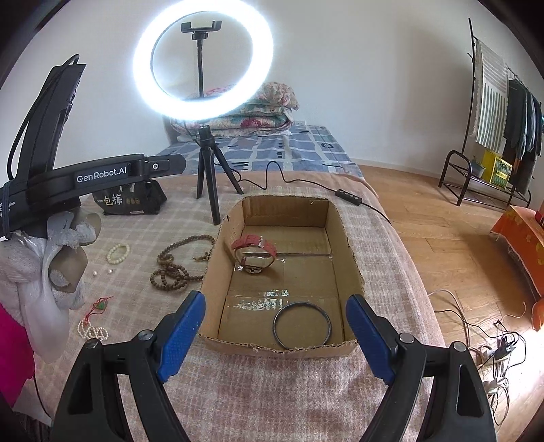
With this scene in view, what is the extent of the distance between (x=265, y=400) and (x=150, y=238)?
1.195ft

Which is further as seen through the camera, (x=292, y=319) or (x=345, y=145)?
(x=345, y=145)

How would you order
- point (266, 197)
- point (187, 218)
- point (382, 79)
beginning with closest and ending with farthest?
point (266, 197)
point (187, 218)
point (382, 79)

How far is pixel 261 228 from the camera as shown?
0.39 m

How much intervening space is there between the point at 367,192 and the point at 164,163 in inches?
20.50

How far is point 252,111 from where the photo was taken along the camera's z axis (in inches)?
39.43

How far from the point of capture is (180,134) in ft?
3.87

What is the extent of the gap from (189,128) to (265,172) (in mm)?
780

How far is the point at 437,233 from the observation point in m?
0.89

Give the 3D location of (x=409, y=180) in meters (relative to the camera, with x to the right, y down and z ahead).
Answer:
(1.130, -0.465, 1.425)

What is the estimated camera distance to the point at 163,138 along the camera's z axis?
40.82 inches

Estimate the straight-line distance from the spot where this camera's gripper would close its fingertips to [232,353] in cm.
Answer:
12.0

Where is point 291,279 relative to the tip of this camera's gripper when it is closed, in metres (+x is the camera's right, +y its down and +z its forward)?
(0.025, 0.025, 0.168)

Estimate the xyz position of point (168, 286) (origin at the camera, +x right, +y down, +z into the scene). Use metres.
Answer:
(-0.157, 0.074, 0.280)

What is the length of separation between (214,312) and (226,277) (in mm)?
63

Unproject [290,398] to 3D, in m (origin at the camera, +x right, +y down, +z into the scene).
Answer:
(0.017, 0.170, 0.171)

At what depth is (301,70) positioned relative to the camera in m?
1.18

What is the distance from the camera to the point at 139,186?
41.0cm

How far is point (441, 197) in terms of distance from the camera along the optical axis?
122.7 cm

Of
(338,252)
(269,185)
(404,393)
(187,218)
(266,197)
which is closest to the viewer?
(404,393)

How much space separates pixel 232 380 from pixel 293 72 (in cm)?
171.4

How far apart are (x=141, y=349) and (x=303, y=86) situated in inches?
66.94

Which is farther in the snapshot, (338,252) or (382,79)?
(382,79)

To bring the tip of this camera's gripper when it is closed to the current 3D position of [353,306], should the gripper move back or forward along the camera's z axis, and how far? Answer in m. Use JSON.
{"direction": "back", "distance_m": 0.027}

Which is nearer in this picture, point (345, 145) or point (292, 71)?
point (292, 71)

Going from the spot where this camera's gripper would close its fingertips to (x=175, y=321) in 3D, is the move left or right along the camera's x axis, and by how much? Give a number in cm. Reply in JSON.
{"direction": "left", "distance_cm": 4.5}

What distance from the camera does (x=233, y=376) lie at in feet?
0.63
